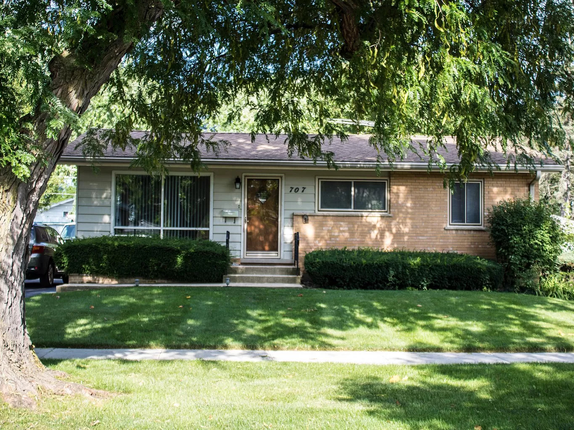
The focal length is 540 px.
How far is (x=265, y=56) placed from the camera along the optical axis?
29.4ft

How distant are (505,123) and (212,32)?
3.65 meters

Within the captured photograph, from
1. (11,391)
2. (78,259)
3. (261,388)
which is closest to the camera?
(11,391)

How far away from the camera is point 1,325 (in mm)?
4718

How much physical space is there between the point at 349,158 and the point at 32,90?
34.6 ft

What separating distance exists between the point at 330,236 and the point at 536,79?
7.55 m

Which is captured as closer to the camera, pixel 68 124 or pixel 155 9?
pixel 68 124

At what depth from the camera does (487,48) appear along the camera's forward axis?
625 cm

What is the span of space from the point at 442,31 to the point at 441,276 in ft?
24.8

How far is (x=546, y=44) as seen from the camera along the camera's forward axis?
7.62m

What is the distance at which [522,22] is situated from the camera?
7589 mm

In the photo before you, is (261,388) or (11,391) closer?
(11,391)

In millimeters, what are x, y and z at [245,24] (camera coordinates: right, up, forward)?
(-630, 2910, 8225)

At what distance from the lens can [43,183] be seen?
5.02 m

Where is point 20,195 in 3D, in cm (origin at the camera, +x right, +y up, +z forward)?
(-237, 17, 478)

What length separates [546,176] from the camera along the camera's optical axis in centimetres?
3366

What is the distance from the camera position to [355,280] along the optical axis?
40.7ft

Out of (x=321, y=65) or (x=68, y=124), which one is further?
(x=321, y=65)

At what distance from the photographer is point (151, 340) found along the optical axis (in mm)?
7738

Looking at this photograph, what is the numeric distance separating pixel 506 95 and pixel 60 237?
1330cm

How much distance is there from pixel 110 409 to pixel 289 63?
6.55 meters

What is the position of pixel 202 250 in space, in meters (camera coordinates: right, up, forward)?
(-2.00, -0.83, 12.67)

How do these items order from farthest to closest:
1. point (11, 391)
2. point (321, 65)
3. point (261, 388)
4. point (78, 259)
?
point (78, 259)
point (321, 65)
point (261, 388)
point (11, 391)
